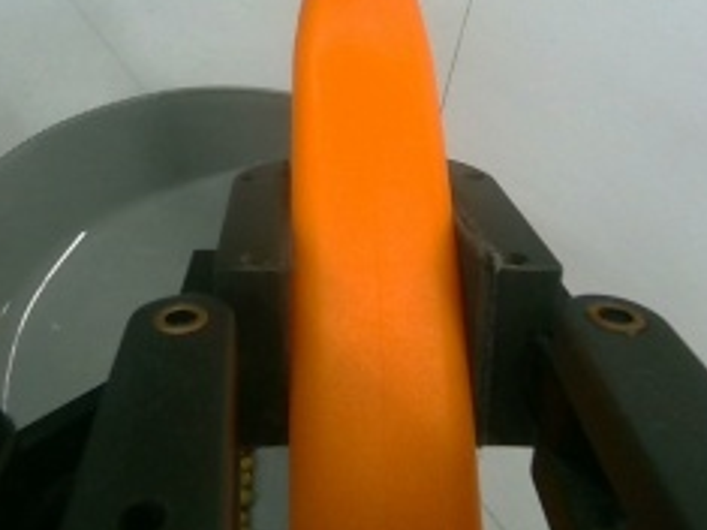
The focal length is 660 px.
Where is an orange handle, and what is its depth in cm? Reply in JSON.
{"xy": [383, 411], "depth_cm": 7.6}
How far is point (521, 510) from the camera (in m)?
0.167
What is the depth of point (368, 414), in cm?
7.6
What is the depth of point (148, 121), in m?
0.230
